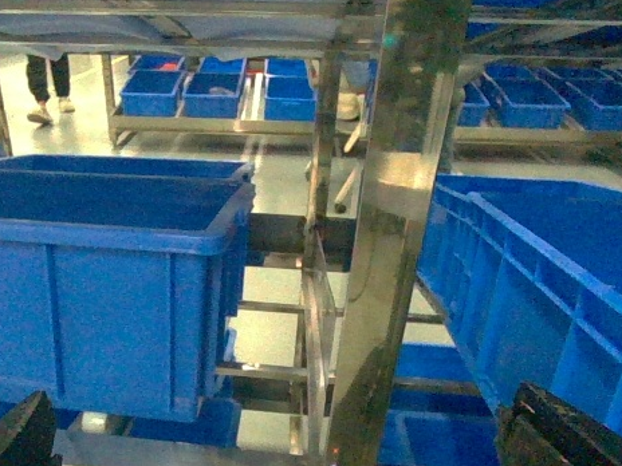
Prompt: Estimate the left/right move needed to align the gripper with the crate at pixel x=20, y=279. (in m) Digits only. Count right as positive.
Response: -0.179

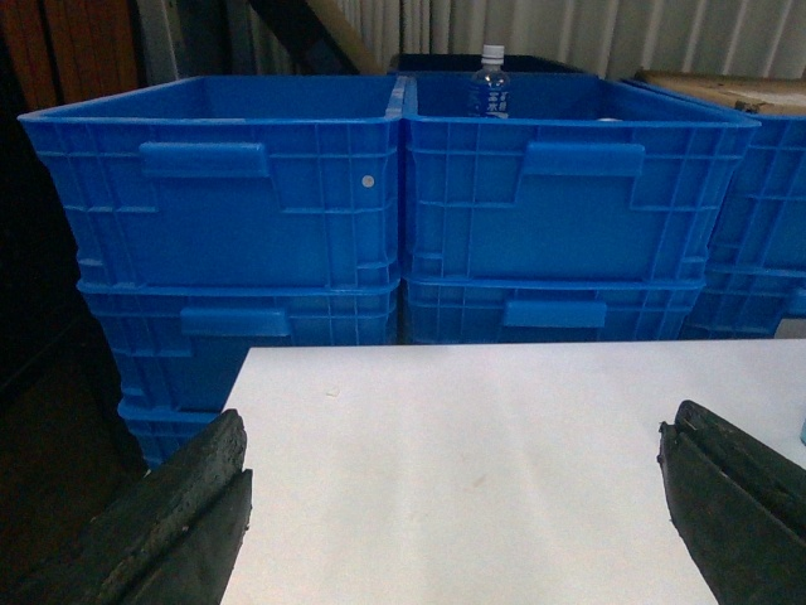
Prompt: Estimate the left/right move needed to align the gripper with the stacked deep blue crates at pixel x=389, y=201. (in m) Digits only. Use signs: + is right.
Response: -0.026

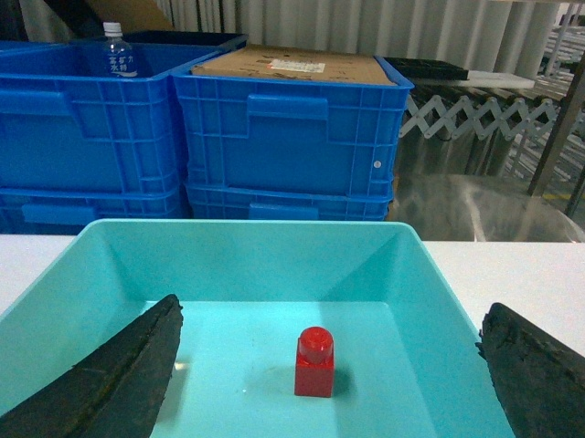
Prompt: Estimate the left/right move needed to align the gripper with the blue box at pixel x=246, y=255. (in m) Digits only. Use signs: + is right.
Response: -0.065

